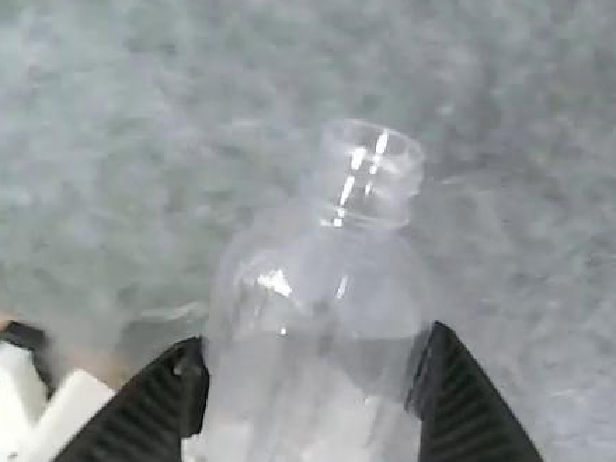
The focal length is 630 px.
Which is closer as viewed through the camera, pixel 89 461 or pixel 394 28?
pixel 89 461

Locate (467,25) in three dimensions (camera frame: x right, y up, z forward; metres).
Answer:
(0.046, 0.059, 0.184)

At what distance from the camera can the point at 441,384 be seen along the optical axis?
115mm

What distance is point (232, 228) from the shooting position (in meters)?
0.212

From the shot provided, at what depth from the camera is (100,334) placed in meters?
0.231

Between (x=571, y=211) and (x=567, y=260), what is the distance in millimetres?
18

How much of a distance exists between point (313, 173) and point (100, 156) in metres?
0.068

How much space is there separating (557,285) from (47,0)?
0.602 ft

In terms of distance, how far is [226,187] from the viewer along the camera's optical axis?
0.681 feet

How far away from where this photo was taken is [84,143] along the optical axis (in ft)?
0.674

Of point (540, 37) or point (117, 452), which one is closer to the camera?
point (117, 452)

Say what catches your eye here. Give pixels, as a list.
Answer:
- clear bottle (315, 322)

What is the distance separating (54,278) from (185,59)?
0.091m

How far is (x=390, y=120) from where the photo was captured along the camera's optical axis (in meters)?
0.196

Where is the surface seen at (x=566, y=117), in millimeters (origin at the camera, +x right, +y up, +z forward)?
(79, 35, 192)

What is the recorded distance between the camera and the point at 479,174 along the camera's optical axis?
0.200m

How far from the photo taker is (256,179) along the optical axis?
0.206 meters
